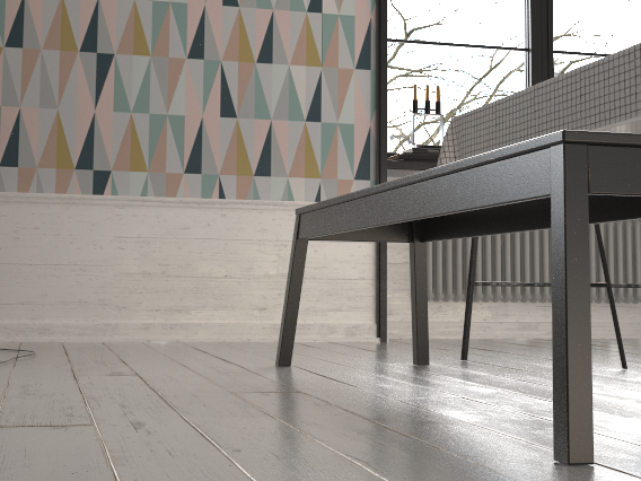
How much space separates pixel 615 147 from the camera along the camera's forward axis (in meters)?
1.46

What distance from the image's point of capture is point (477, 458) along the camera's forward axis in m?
1.39

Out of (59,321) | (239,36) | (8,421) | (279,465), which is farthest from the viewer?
(239,36)

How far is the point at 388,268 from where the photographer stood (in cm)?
470

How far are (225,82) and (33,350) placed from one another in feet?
4.72

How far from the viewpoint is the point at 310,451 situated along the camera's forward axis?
1.42 metres

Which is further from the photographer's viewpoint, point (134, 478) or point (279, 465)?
point (279, 465)

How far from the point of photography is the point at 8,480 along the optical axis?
117 cm

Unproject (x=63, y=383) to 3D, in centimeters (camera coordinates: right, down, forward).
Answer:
(-60, 33, 233)

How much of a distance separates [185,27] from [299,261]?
1.71 metres

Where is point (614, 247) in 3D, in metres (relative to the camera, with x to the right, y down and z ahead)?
(1.43, 0.03, 4.95)

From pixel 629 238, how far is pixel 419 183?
3221 mm

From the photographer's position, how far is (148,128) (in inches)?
163

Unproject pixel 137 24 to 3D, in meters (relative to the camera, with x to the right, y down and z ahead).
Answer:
(-0.77, -0.91, 4.14)

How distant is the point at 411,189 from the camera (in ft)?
6.63

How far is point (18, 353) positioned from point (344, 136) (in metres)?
1.76

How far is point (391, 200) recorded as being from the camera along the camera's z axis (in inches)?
83.9

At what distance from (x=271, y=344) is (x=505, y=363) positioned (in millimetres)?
1112

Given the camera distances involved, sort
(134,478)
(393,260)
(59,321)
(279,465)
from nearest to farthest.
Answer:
(134,478), (279,465), (59,321), (393,260)

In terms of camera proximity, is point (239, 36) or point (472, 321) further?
point (472, 321)

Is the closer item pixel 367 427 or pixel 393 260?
pixel 367 427

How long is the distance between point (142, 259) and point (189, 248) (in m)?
0.20

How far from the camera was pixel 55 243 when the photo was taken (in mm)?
4007
